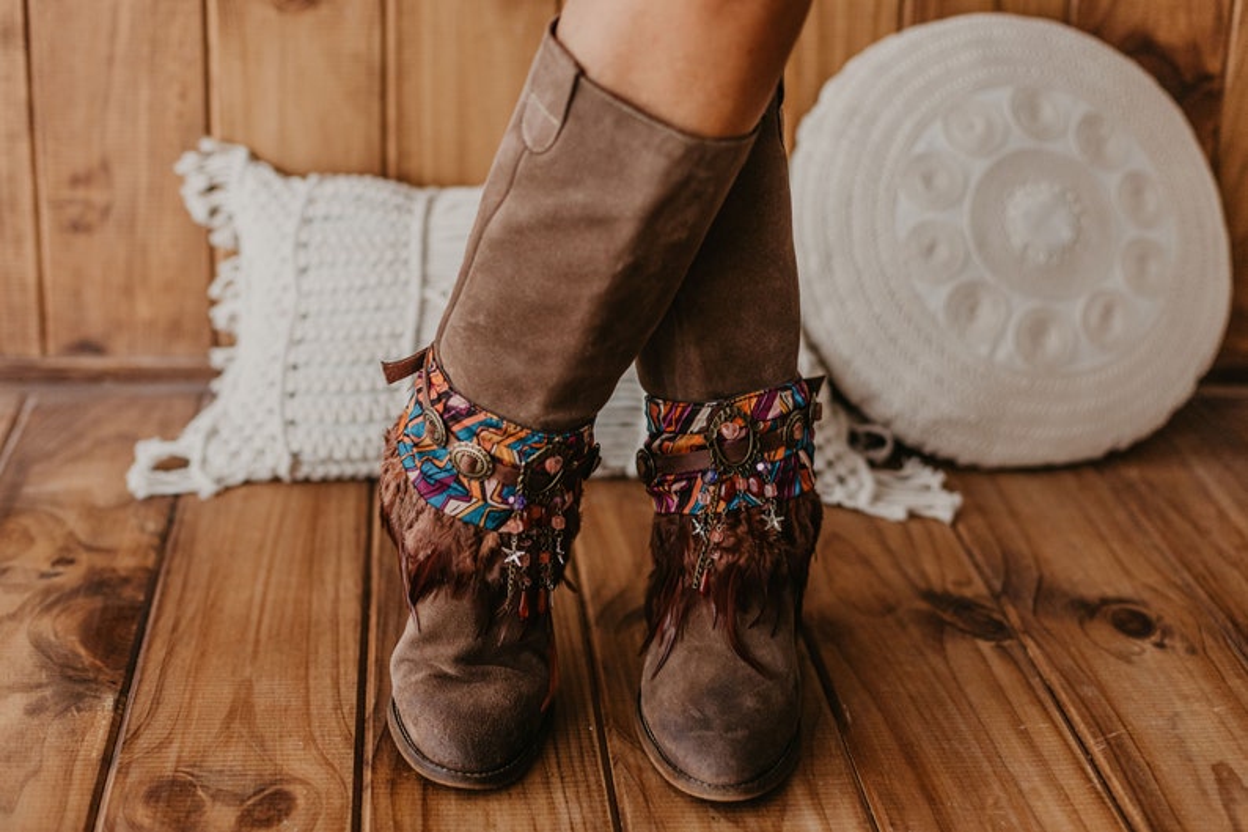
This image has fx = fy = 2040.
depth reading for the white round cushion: 1.54m
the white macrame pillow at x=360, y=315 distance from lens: 1.49m
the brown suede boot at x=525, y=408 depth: 1.12m
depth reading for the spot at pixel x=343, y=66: 1.57m
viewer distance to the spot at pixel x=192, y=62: 1.56m
